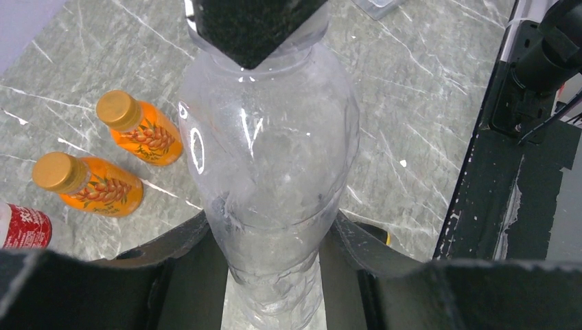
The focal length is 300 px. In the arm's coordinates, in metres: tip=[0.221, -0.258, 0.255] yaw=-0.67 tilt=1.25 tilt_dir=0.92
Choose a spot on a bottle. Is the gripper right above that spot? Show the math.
Bottle: at (144, 132)
Going straight down, the gripper lands at: (278, 201)
Gap right in the image ≈ -0.171 m
Gap up in the image ≈ 0.119 m
Image right, in the arm's axes = (cos(yaw), sin(yaw)) = (cos(-0.67), sin(-0.67)) = (0.784, -0.621)
Image up, in the arm's axes = (-sin(yaw), cos(yaw)) = (0.621, 0.784)
Move = gap right × image right + gap up × image up = -0.171 × (0.784, -0.621) + 0.119 × (0.621, 0.784) = (-0.060, 0.199) m
Goal = tip + move = (0.221, -0.258) + (-0.060, 0.199) = (0.161, -0.059) m
Distance to move = √((-0.060)² + 0.199²) = 0.208 m
Lined up (within 0.02 m)? 0.208 ≥ 0.02, so no
